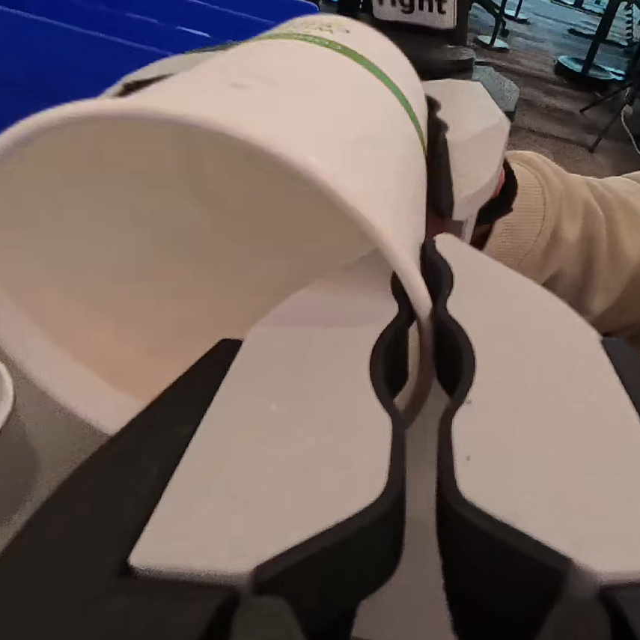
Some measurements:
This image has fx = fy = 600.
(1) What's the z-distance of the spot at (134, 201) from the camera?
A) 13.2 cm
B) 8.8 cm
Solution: A) 13.2 cm
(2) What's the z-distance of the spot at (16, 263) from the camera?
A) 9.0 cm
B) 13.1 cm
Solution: B) 13.1 cm
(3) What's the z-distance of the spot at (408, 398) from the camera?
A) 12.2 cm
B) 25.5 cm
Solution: A) 12.2 cm
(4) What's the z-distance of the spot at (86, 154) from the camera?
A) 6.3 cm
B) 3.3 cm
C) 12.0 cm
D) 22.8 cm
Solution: C) 12.0 cm
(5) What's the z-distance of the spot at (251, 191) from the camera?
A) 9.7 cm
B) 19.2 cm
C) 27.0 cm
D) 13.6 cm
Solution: D) 13.6 cm
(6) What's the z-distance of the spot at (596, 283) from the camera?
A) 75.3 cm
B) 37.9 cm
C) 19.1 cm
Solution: B) 37.9 cm
